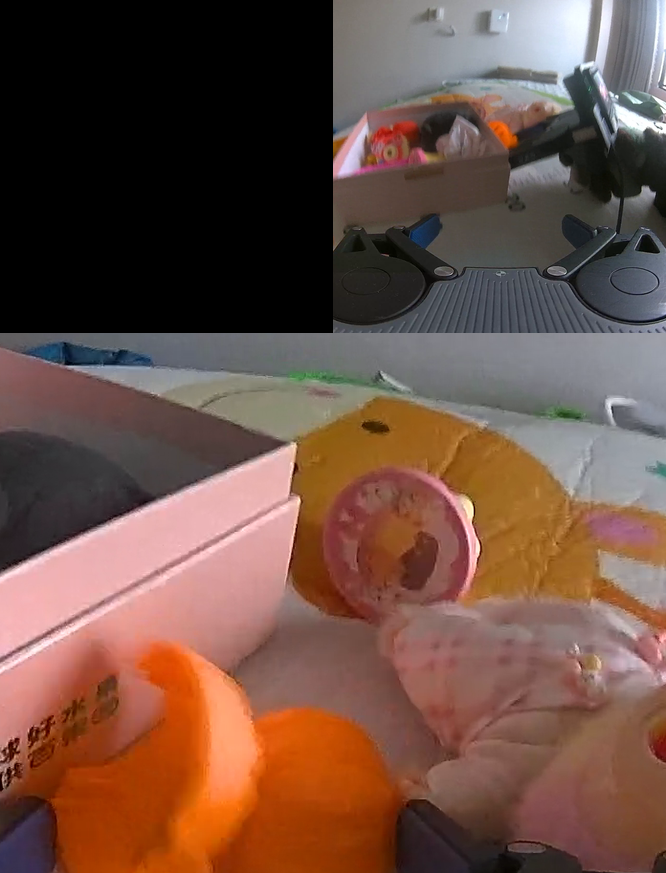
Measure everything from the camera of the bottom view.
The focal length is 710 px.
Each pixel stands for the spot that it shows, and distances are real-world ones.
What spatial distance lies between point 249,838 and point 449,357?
0.926 metres

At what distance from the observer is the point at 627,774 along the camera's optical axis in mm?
131

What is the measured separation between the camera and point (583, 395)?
3.038 feet

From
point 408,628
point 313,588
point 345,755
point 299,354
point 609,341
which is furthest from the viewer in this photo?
point 299,354

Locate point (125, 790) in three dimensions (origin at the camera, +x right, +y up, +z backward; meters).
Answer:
(-0.040, -0.036, -0.133)

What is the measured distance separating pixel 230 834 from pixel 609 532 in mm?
239

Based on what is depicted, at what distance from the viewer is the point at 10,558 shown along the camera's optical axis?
139 millimetres

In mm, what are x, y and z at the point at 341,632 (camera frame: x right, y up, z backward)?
(3, -10, -243)

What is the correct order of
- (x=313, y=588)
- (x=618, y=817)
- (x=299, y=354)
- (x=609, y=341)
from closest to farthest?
(x=618, y=817)
(x=313, y=588)
(x=609, y=341)
(x=299, y=354)

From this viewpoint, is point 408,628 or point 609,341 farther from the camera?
point 609,341

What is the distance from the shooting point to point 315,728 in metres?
0.154

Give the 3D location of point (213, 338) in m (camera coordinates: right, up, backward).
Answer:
(-0.170, 0.404, -1.036)

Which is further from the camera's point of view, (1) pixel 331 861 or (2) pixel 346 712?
(2) pixel 346 712

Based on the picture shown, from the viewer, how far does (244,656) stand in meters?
0.219

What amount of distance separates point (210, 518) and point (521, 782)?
3.70 inches

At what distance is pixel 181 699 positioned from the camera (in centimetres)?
13.7

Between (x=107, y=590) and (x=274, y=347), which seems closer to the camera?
(x=107, y=590)

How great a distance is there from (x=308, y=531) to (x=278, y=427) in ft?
0.318

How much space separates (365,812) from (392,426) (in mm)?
260

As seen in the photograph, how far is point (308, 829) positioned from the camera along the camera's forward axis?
0.137 metres

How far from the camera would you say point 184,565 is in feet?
0.537

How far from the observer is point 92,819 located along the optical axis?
0.133 metres

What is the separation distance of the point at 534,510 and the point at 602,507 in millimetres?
38
